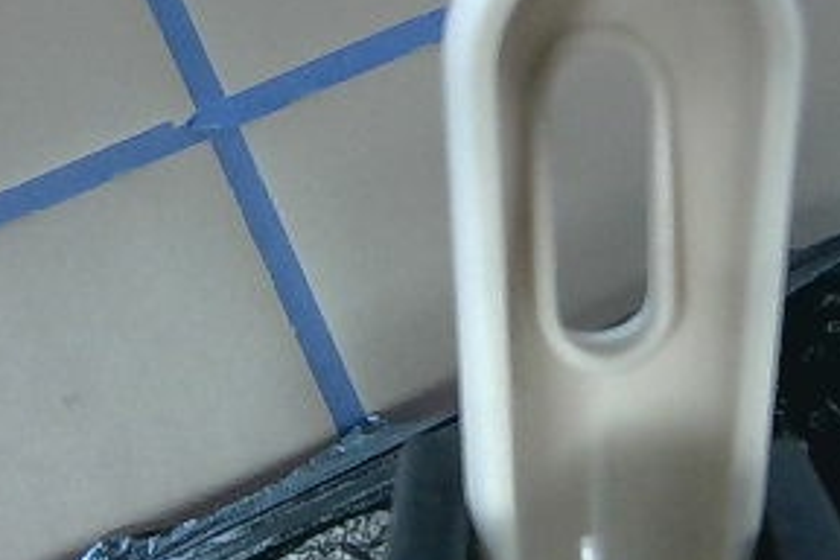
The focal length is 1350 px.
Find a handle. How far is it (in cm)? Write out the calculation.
Position in the image: (613, 441)
Edges: (462, 396), (771, 396)
Span in pixels = 771 - 462 = 309 px
Physical span: about 3.2 cm
Distance = focal length * physical span / span in pixels = 1350 * 3.2 / 309 = 14.0 cm
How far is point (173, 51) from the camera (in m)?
0.408
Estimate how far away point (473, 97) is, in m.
0.125
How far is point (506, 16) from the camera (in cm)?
12.3
